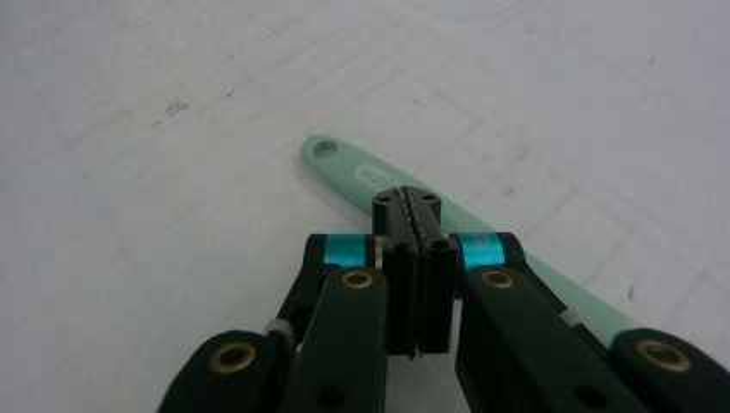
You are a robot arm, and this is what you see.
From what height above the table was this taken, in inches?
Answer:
roughly 4.0 in
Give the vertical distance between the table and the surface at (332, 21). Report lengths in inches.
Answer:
roughly 0.0 in
